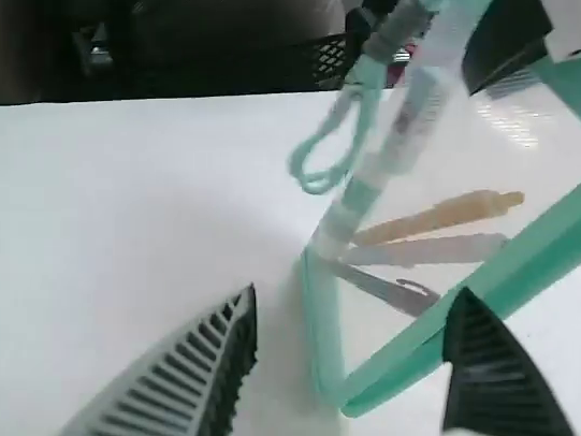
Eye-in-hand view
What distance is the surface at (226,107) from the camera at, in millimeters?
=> The surface at (226,107) appears at a camera distance of 473 mm.
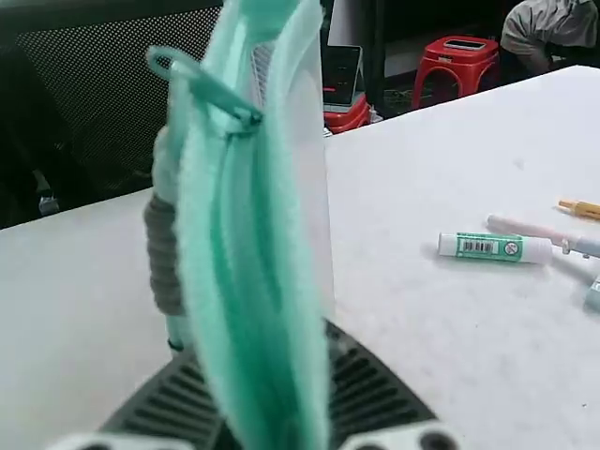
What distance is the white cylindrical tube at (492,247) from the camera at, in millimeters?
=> The white cylindrical tube at (492,247) appears at a camera distance of 321 mm.
